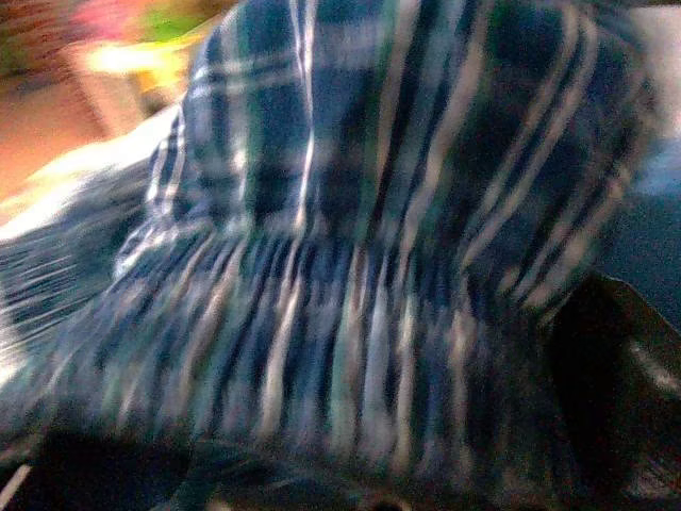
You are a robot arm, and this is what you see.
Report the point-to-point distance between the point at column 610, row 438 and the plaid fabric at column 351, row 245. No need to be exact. ~5 cm.
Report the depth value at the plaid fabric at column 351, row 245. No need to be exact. ~7 cm.
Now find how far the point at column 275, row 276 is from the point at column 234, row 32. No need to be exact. ~4 cm.
